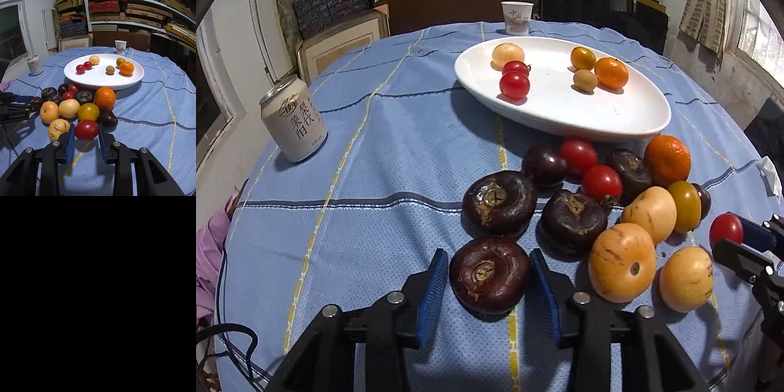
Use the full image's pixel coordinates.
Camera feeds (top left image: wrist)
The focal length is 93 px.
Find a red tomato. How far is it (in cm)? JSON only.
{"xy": [86, 130], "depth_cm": 10.7}
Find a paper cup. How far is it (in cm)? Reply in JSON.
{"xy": [120, 47], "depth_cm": 44.2}
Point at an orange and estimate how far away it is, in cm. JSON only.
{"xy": [126, 68], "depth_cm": 24.6}
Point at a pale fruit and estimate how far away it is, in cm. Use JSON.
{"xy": [94, 60], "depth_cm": 32.8}
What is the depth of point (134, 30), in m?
0.910
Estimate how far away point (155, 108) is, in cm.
17.0
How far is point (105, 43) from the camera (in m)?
1.162
